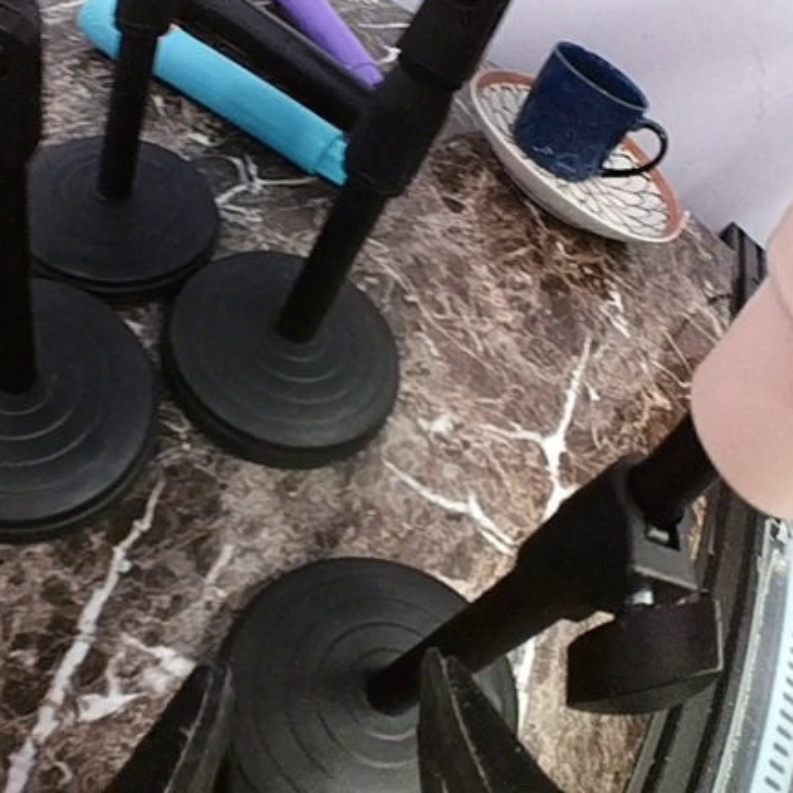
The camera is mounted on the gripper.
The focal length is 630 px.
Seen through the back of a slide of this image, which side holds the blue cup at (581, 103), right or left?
Left
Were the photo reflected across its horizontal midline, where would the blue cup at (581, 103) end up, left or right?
Right
